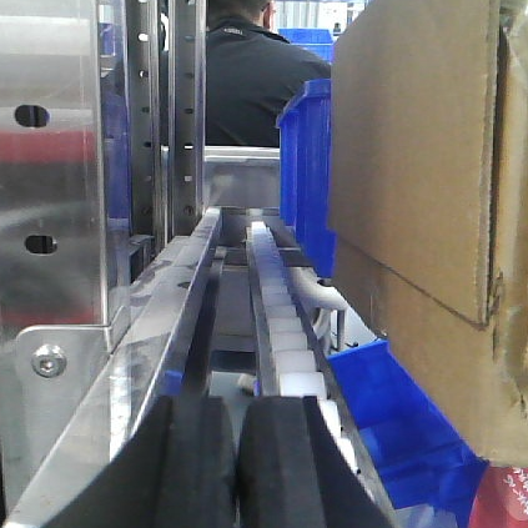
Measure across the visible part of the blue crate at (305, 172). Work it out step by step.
Physical size ≈ 17.9 cm
Edge pixels: (303, 88), (308, 258)
Apparent size = √((308 − 303)² + (258 − 88)²) = 170 px
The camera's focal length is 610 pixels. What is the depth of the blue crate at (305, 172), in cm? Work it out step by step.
Distance from the camera = focal length × physical size / apparent size = 610 × 17.9 / 170 = 64.2 cm
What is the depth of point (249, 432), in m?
0.091
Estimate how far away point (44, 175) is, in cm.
22.8
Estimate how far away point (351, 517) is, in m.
0.074
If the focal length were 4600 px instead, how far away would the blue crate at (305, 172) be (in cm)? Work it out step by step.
Distance from the camera = focal length × physical size / apparent size = 4600 × 17.9 / 170 = 484.4 cm
